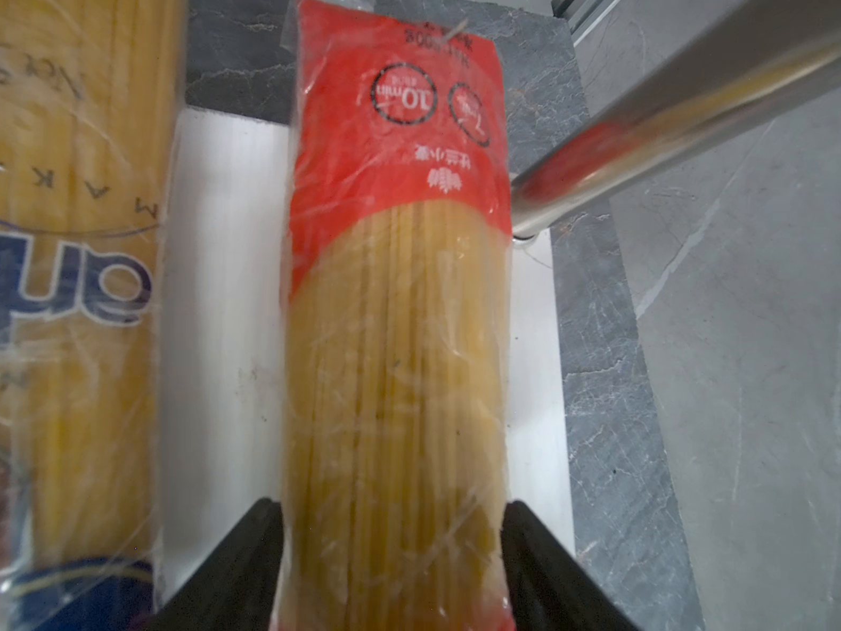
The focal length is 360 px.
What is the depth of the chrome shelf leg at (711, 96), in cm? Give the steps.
True size ≈ 2.5 cm
Edges: (686, 45), (731, 137)
Size in pixels = √((731 − 686)² + (137 − 45)²) = 102 px
Distance from the camera = focal length × true size / size in pixels = 360 × 2.5 / 102 = 8.8 cm
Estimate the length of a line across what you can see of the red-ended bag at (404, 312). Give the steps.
True size ≈ 7.3 cm
Edges: (284, 312), (508, 312)
Size in pixels = 508 − 284 = 224 px
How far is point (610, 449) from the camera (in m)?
0.252
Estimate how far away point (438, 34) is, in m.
0.126
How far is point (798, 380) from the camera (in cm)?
24.5
